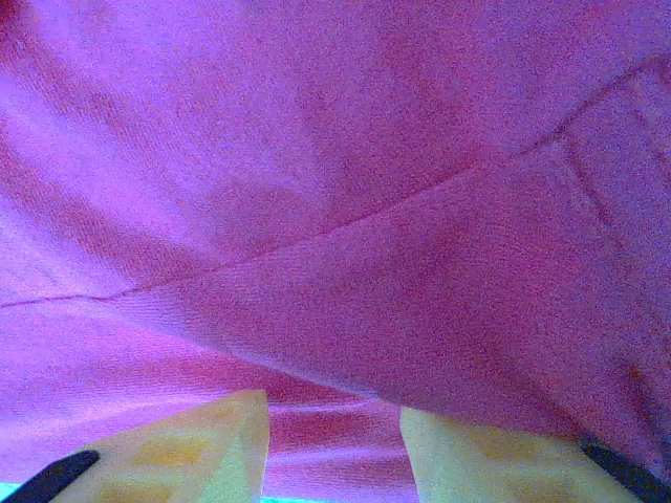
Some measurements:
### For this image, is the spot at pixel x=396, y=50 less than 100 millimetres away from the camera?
yes

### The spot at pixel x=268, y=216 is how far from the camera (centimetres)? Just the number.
7.6

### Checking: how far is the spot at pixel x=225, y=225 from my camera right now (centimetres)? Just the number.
7.7

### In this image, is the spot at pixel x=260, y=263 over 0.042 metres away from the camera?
yes

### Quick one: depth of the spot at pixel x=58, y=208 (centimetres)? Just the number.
8.1

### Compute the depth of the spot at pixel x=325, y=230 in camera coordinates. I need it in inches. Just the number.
3.0

